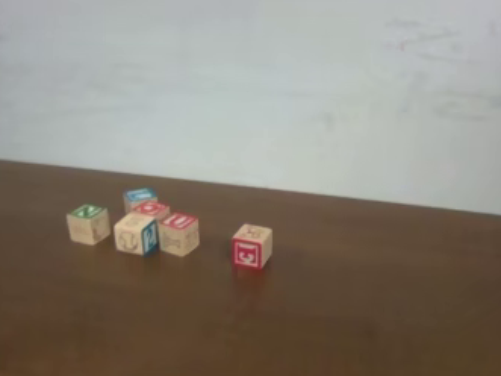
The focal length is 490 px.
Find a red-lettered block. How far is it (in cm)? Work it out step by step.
Pixel: (253, 237)
Endpoints: (252, 225), (252, 267)
Apparent span = 267 - 225 = 42 px
Actual span ≈ 4.1 cm
Distance from the camera = focal length · actual span / apparent span = 490 · 4.1 / 42 = 47.8 cm
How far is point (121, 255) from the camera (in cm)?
49.2
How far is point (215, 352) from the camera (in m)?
0.368
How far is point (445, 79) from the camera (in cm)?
53.7
